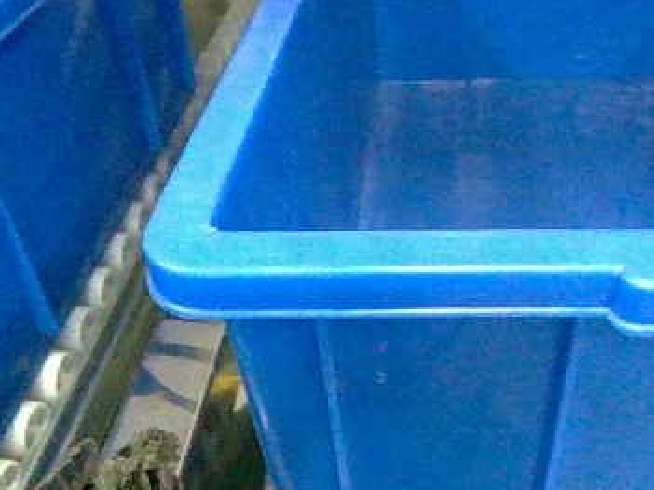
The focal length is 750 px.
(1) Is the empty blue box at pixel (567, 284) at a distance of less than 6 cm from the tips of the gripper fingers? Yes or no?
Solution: no
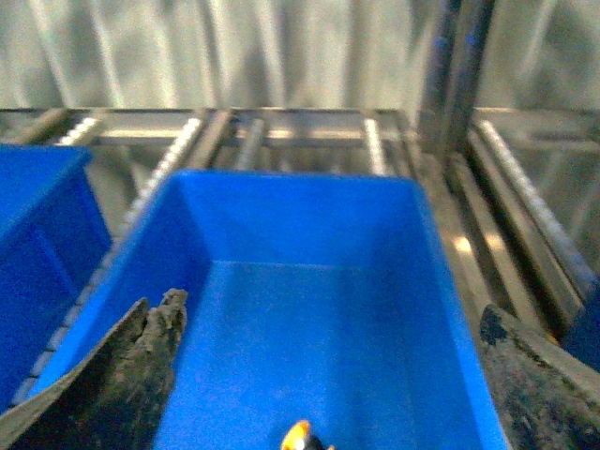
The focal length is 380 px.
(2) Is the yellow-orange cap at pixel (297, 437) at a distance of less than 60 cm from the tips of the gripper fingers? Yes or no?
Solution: yes
